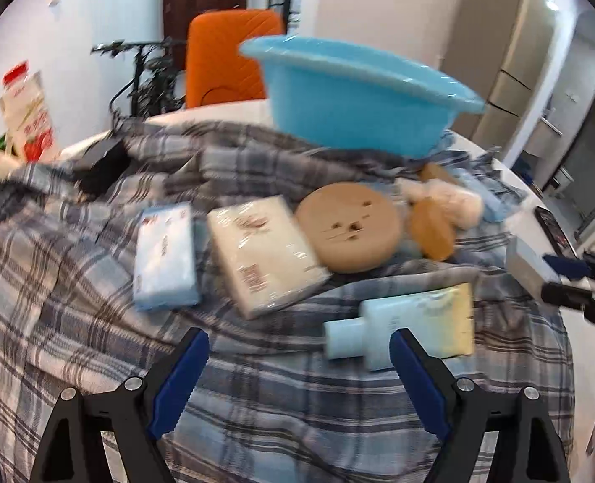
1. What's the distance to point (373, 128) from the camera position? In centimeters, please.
Its depth is about 22.1 cm.
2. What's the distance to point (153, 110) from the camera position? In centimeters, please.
Its depth is about 124.8 cm.
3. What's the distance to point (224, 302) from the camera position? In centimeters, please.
Its depth is about 15.3 cm.
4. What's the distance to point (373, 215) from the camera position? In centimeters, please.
Its depth is about 18.3 cm.
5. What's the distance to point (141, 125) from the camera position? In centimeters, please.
Its depth is about 25.6 cm.
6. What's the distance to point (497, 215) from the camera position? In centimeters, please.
Its depth is about 23.3 cm.
